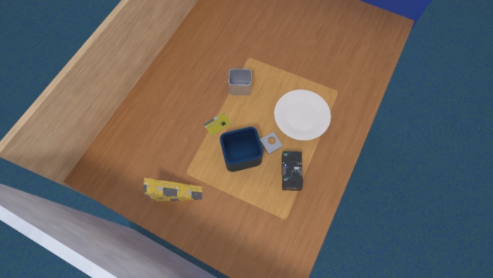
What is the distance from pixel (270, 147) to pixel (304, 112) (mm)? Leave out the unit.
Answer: 186
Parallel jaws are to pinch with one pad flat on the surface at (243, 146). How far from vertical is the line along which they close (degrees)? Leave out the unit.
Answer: 0
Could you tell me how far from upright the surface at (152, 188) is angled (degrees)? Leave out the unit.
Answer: 48
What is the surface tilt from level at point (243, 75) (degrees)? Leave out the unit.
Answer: 90
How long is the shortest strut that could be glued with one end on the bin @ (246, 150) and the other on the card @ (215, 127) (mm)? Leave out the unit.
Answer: 46
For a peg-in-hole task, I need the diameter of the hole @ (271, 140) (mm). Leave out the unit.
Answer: 29
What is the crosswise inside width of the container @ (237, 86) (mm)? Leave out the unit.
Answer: 63
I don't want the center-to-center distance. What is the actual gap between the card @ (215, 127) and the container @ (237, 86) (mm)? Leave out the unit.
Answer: 76
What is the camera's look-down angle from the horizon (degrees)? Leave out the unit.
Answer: 68
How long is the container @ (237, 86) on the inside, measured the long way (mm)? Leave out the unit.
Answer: 76
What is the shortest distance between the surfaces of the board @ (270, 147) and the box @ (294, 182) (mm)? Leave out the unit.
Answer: 23
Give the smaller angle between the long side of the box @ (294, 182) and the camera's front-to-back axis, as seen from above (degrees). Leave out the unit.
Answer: 3
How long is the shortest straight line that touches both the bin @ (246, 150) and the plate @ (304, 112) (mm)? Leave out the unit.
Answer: 86
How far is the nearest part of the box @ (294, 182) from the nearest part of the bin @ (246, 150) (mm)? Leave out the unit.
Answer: 66
